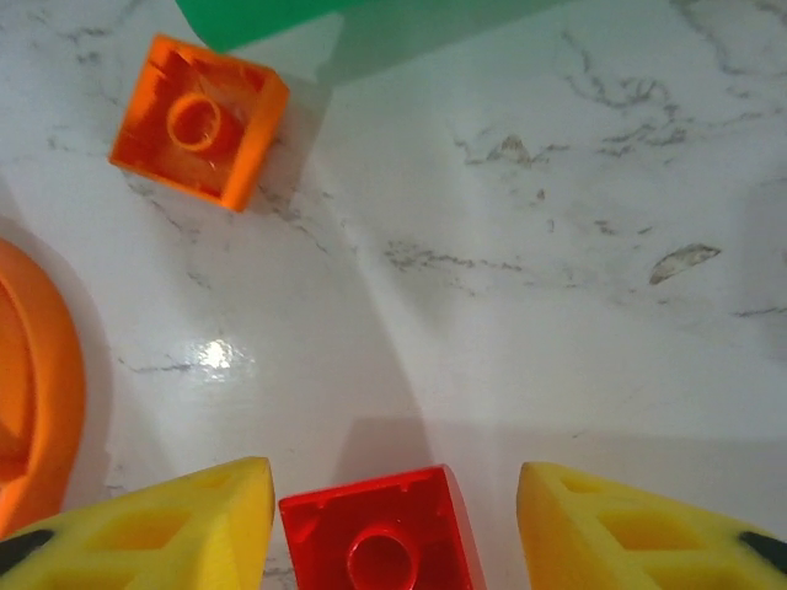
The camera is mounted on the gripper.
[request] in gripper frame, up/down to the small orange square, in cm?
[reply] up 6.4 cm
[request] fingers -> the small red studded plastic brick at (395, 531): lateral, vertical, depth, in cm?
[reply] left 0.0 cm, down 0.3 cm, back 0.8 cm
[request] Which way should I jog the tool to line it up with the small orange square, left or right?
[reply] left
